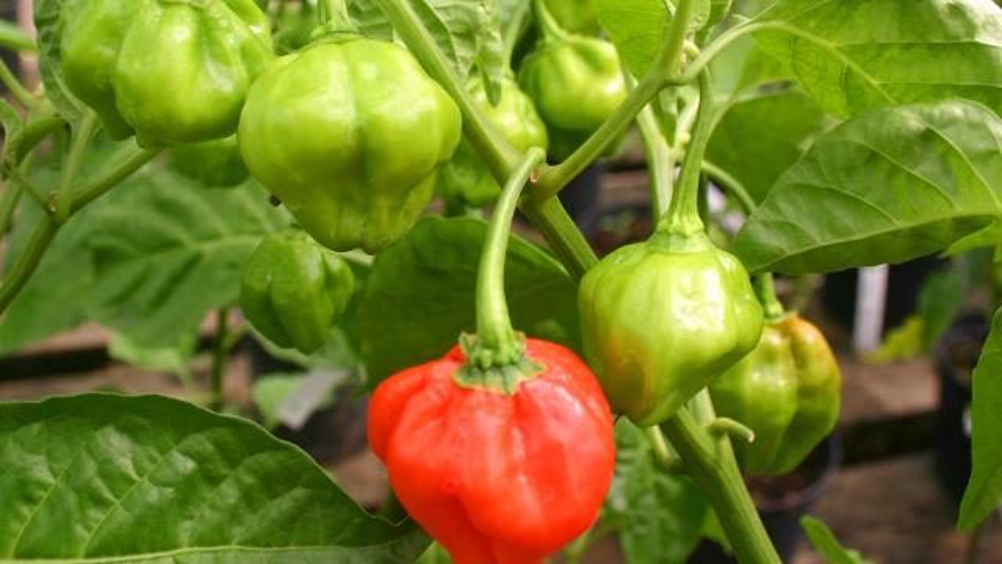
The flower pot at (957, 400) further away than the green pepper at (349, 140)? Reply YES or NO.
YES
Is the pepper stem at (492, 292) further back in the scene than the green leaf at (445, 295)? Reply YES or NO.
NO
Is point (434, 122) in excess of 300 millimetres from the lens? Reply YES or NO.
YES
